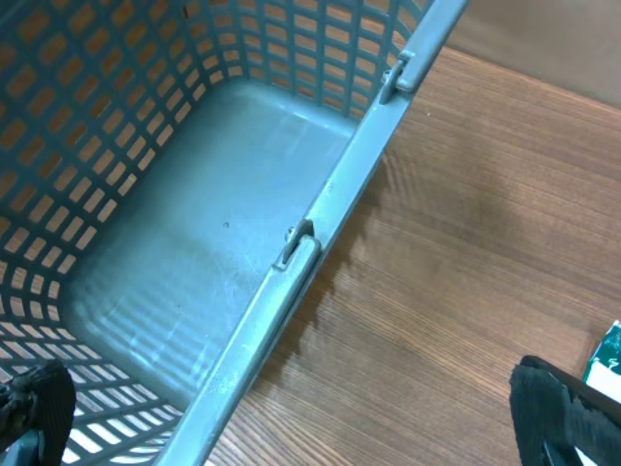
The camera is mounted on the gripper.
What is the depth value of pixel (448, 23)?
(A) 501 mm (B) 244 mm (C) 1028 mm
Answer: B
Given pixel (571, 238) and pixel (333, 203), return the one farther from the camera.
(A) pixel (571, 238) (B) pixel (333, 203)
Answer: A
Compute the depth of pixel (373, 445) in camera coordinates.
(A) 190 mm (B) 401 mm (C) 90 mm (D) 43 mm
Answer: B
Work out how far pixel (339, 66) is from the camera's viewpoint.
(A) 917 mm (B) 426 mm (C) 92 mm (D) 198 mm
Answer: B
Say the depth of pixel (538, 137).
(A) 872 mm (B) 514 mm
Answer: B
